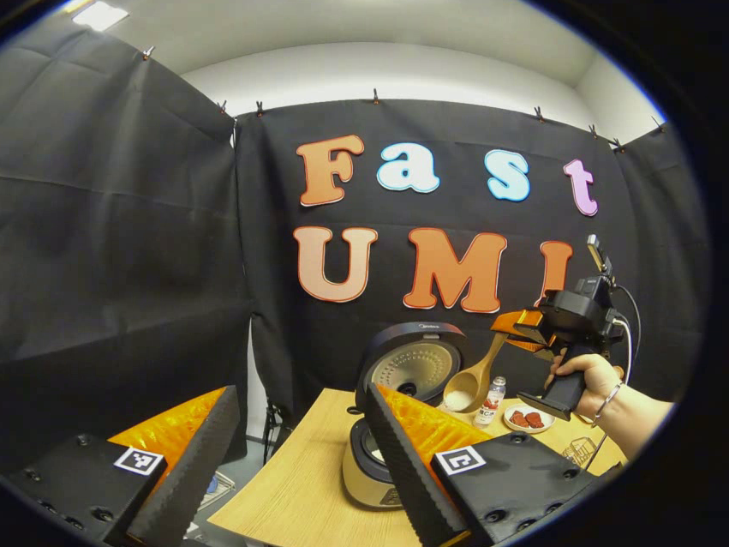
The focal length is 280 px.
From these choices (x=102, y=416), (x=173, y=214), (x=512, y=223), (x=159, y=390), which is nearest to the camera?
(x=102, y=416)

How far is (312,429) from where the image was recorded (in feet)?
2.249

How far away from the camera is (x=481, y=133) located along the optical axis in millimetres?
923

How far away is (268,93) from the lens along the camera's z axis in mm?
1017

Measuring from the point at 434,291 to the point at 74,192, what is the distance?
1082mm

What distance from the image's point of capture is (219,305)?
84.5cm

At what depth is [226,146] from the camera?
3.101ft

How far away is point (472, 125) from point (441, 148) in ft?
0.702

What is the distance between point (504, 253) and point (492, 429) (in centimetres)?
66.8

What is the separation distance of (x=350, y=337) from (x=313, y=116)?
1.059 metres

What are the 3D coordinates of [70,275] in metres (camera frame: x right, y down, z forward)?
(-0.554, 0.005, 0.297)

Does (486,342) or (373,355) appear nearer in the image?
(373,355)

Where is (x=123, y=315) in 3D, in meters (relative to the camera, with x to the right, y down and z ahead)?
(-0.533, 0.114, 0.435)

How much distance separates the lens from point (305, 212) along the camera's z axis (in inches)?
40.05

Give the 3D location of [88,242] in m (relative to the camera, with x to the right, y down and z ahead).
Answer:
(-0.557, -0.077, 0.346)

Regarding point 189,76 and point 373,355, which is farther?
point 189,76

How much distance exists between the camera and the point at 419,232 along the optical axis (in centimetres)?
95.1

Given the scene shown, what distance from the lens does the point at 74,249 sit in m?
0.308

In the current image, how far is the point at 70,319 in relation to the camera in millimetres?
286

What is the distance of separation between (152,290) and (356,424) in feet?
2.057

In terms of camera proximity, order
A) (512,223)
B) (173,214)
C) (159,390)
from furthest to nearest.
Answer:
(512,223), (173,214), (159,390)

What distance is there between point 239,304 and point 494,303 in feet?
3.156

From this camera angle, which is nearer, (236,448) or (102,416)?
(102,416)
